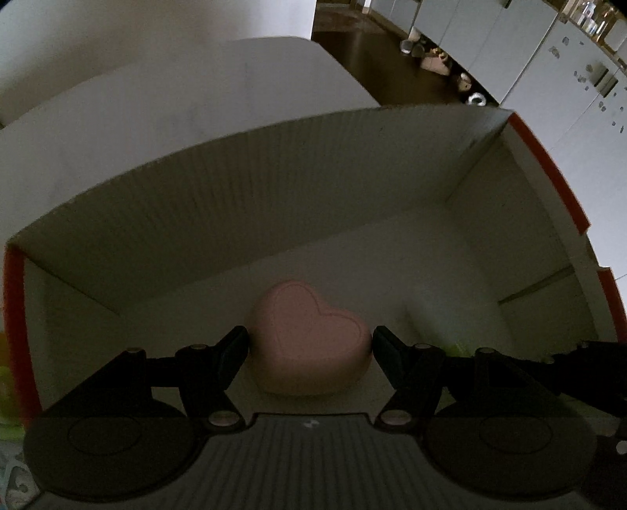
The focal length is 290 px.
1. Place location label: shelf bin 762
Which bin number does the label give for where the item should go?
Bin 762
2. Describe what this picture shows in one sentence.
A black two-fingered gripper is positioned around a pink heart-shaped object inside an open white box with red edges, with pale cabinets in the background.
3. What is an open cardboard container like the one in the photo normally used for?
Holding or storing things
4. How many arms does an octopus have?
An octopus has eight arms.
5. quick q: the white box at [234, 188] under 0.2 m from the cam?
Yes.
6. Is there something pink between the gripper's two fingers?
Yes, a pink object sits between the gripper's fingers.
